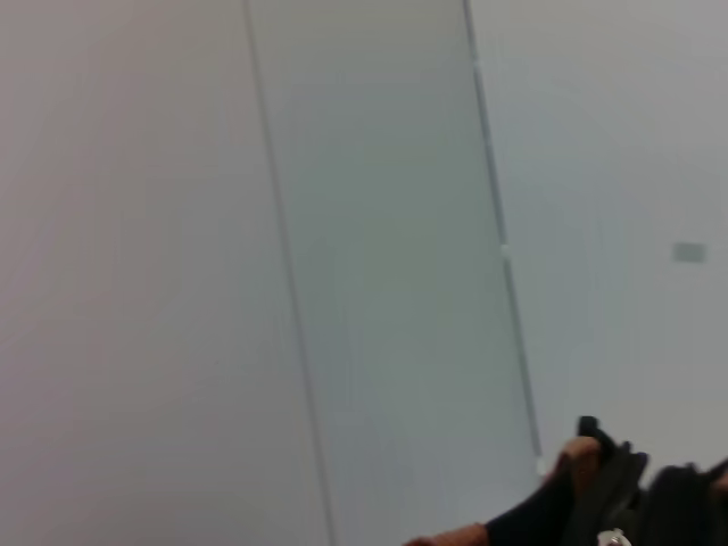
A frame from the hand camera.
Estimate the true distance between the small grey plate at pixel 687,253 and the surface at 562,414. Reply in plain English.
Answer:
About 8.9 in.
